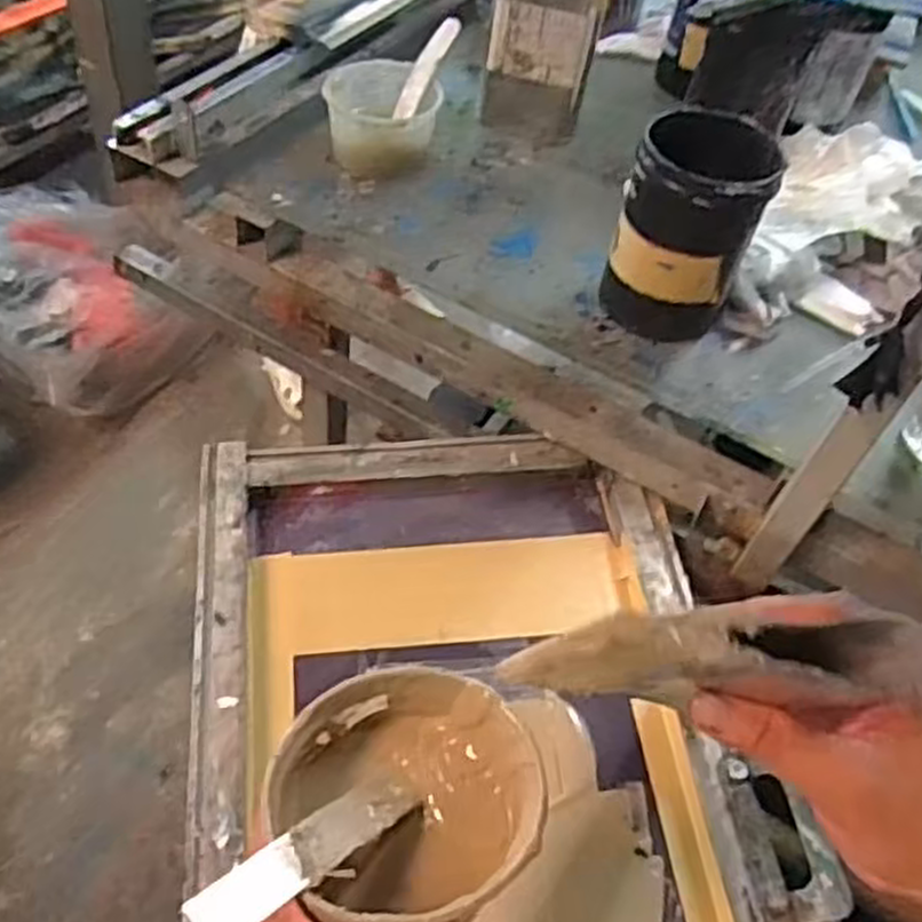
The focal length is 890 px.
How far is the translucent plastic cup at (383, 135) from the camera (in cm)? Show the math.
Edges: (320, 92), (443, 92)
Physical size ≈ 12.5 cm
Apparent size = 443 − 320 = 123 px
Depth = focal length × physical size ÷ apparent size = 890 × 12.5 ÷ 123 = 90.4 cm
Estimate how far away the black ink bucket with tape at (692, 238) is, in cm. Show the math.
Edges: (736, 115), (633, 334)
Physical size ≈ 20.2 cm
Apparent size = √((736 − 633)² + (334 − 115)²) = 242 px
Depth = focal length × physical size ÷ apparent size = 890 × 20.2 ÷ 242 = 74.3 cm
